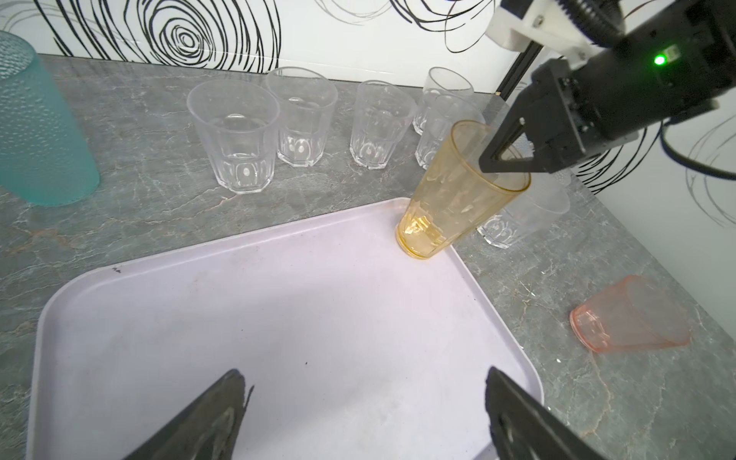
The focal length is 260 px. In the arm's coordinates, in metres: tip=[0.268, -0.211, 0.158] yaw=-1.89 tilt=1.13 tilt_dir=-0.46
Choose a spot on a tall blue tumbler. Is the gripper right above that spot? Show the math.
Tall blue tumbler: pixel (59, 171)
Going straight down, the gripper lands at: (312, 414)
Error right in the picture ≈ -0.244 m
Error up in the picture ≈ 0.166 m
Picture right, in the arm's axes = (cos(yaw), sin(yaw)) = (cos(-1.89), sin(-1.89)) = (-0.314, -0.949)
Picture up, in the arm's axes = (-sin(yaw), cos(yaw)) = (0.949, -0.314)
Move = error right · picture right + error up · picture up = -0.244 · (-0.314, -0.949) + 0.166 · (0.949, -0.314) = (0.234, 0.179) m
New position = tip + move = (0.268, -0.211) + (0.234, 0.179) = (0.502, -0.032) m
Distance to move = √(0.234² + 0.179²) = 0.295 m
Lined up (within 0.02 m)? 0.295 ≥ 0.02, so no
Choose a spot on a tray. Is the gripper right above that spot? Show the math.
Tray: pixel (366, 336)
Going straight down, the gripper lands at: (312, 414)
Error right in the picture ≈ 0.047 m
Error up in the picture ≈ 0.061 m
Picture right, in the arm's axes = (cos(yaw), sin(yaw)) = (cos(-1.89), sin(-1.89)) = (-0.314, -0.949)
Picture up, in the arm's axes = (-sin(yaw), cos(yaw)) = (0.949, -0.314)
Move = error right · picture right + error up · picture up = 0.047 · (-0.314, -0.949) + 0.061 · (0.949, -0.314) = (0.043, -0.064) m
New position = tip + move = (0.268, -0.211) + (0.043, -0.064) = (0.311, -0.275) m
Distance to move = √(0.043² + (-0.064)²) = 0.077 m
Lined up (within 0.02 m)? 0.077 ≥ 0.02, so no
